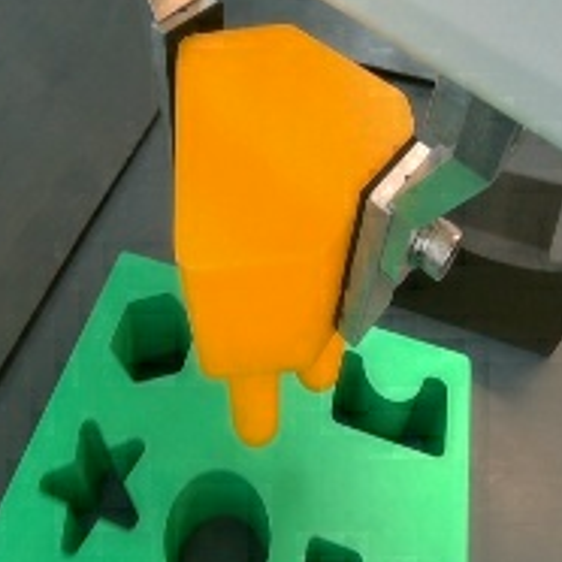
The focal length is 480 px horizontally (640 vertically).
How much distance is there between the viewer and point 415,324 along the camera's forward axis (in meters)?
0.36

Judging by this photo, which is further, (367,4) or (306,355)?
(306,355)

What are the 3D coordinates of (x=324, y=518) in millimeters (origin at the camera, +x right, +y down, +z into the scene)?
(22, 89, 234)

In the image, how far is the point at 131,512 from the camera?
27.3 cm

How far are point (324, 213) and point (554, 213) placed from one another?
350 mm

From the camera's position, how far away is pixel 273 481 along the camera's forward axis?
0.795 ft

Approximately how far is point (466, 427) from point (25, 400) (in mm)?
282

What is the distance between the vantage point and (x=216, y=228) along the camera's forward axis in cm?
10.8

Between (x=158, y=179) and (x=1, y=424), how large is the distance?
0.680 feet

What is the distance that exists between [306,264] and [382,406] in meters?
0.19

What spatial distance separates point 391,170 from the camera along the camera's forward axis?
116 mm

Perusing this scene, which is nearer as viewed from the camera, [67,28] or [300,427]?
[300,427]

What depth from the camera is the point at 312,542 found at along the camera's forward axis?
23.3 centimetres

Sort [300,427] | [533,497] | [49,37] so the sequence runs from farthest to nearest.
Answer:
1. [49,37]
2. [533,497]
3. [300,427]

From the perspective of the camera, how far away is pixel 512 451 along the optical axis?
1.029 ft

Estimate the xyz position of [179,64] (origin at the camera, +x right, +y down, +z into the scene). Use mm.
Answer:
(-29, -46, 135)

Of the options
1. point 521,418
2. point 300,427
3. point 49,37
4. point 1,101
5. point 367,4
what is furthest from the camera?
point 49,37

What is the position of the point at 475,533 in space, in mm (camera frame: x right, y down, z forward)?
(116, 113, 285)

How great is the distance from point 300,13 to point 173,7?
489 millimetres

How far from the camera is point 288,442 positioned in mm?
254

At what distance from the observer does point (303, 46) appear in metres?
0.14

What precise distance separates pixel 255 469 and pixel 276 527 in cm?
2.5

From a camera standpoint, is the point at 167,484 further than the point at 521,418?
No
